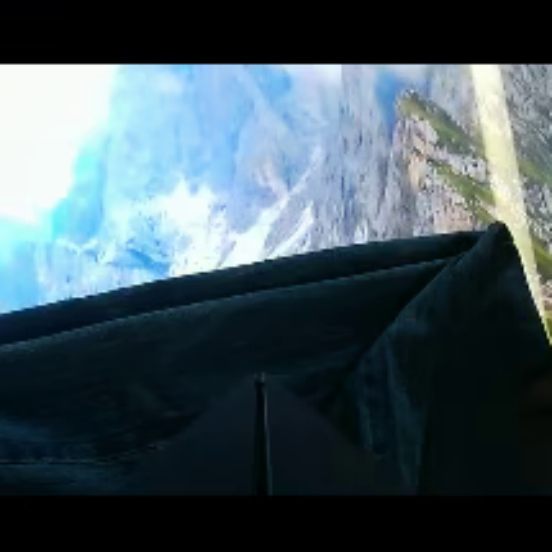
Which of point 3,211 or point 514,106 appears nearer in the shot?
point 3,211

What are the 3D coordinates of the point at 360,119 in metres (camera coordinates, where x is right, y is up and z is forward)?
(0.073, 0.136, 0.542)

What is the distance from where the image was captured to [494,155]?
0.582 meters

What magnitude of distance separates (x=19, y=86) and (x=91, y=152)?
0.069 m

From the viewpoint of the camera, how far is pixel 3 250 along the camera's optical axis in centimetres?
43.2

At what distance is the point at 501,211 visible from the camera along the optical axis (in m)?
0.575

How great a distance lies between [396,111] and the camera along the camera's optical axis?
554 millimetres

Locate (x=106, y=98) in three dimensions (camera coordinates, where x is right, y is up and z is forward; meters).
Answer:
(-0.130, 0.136, 0.472)

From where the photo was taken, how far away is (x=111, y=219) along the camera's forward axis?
46.2 cm

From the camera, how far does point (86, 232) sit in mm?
454

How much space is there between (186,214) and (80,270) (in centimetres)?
9.2

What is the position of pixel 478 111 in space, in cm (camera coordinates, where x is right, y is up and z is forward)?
(18.8, 15.3, 58.4)

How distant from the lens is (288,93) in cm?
52.3

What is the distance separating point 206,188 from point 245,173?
35 mm

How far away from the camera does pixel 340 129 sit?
534 mm

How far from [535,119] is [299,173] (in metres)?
0.253

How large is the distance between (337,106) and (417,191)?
0.102 meters

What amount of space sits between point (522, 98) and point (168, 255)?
0.377 m

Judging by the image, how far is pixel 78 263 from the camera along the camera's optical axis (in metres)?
0.449
